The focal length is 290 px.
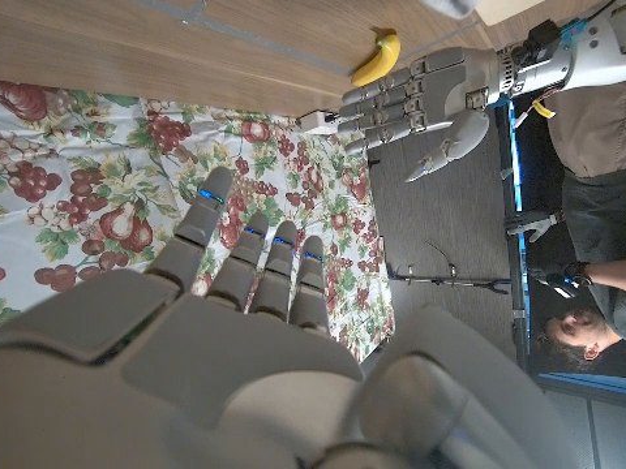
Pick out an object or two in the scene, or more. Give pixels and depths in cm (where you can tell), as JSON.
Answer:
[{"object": "banana", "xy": [377, 59], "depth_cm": 56.4}, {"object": "person", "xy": [609, 279]}]

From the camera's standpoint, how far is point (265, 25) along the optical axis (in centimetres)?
42.8

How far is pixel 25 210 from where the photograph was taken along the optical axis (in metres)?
0.441

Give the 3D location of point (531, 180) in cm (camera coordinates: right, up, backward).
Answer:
(125.1, 28.4, -168.0)

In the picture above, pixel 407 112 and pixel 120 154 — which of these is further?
pixel 120 154

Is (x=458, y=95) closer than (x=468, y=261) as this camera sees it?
Yes

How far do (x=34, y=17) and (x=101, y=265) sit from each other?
1.130 feet

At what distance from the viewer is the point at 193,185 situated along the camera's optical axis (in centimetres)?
62.4

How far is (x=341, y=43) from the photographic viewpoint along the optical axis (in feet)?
1.723

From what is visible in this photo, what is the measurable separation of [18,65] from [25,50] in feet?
0.140

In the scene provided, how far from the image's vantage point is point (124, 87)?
20.50 inches

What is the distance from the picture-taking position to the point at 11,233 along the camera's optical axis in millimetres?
425

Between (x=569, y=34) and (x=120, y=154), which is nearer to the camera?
(x=569, y=34)

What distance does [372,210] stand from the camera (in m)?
1.163

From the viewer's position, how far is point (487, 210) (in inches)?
72.77

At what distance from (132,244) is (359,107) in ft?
1.547

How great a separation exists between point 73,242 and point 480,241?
6.686 ft

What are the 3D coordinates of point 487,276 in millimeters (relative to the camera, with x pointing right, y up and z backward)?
(1136, -258, -1896)
